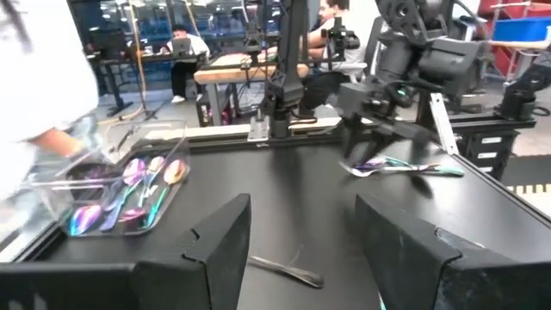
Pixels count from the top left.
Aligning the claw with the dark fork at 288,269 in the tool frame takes 0.1 inches right and 7.6 inches down.
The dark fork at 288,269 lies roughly 10.4 inches from the fingertips.
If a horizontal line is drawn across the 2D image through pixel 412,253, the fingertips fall above it.
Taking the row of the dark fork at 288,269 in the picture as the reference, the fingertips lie above it.
